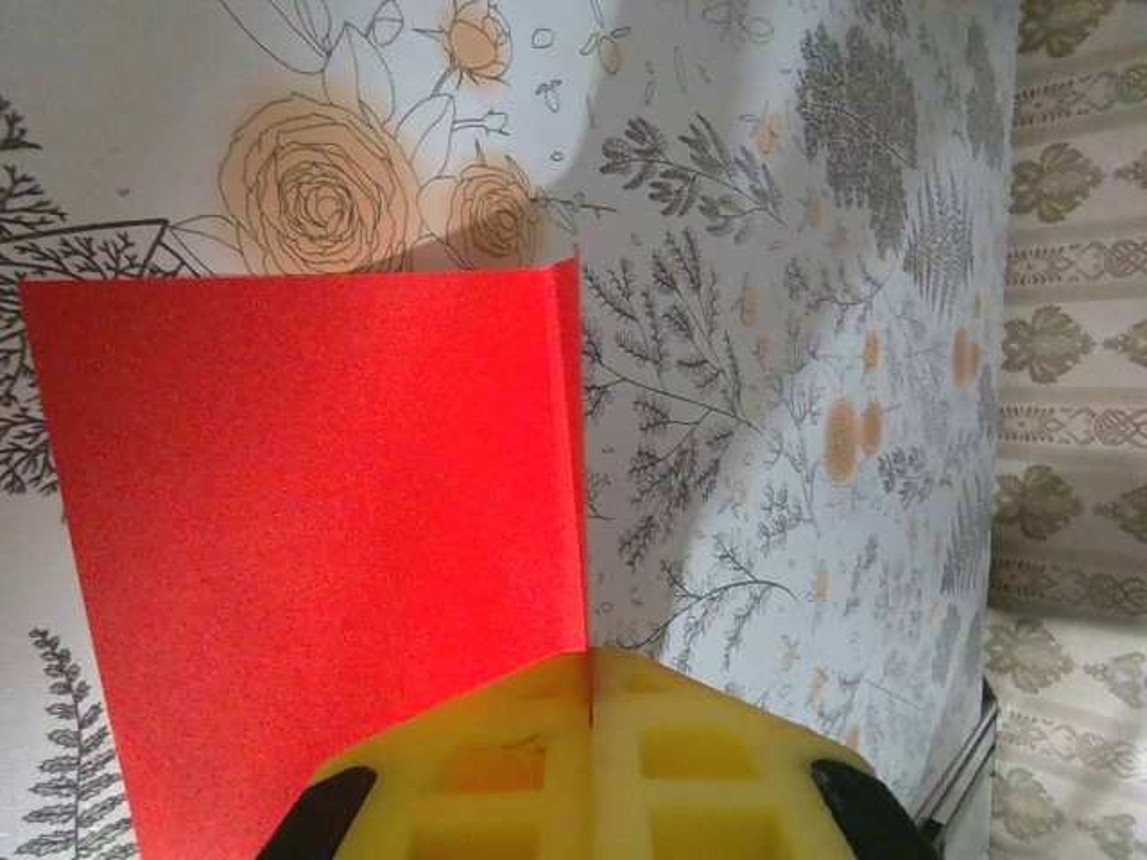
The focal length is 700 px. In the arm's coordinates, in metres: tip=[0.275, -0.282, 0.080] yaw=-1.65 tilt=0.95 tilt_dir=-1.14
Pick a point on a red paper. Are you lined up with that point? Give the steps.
Red paper: at (319, 473)
Spot straight below the gripper: (349, 608)
Error right in the image ≈ -0.006 m
Error up in the image ≈ 0.026 m
Image right, in the arm's axes = (cos(yaw), sin(yaw)) = (cos(-1.65), sin(-1.65)) = (-0.079, -0.997)
Image up, in the arm's axes = (-sin(yaw), cos(yaw)) = (0.997, -0.079)
Move = error right × image right + error up × image up = -0.006 × (-0.079, -0.997) + 0.026 × (0.997, -0.079) = (0.026, 0.004) m
Target = tip + move = (0.275, -0.282) + (0.026, 0.004) = (0.301, -0.278) m
Distance to move = √(0.026² + 0.004²) = 0.026 m
Lined up (within 0.02 m)? 0.026 ≥ 0.02, so no
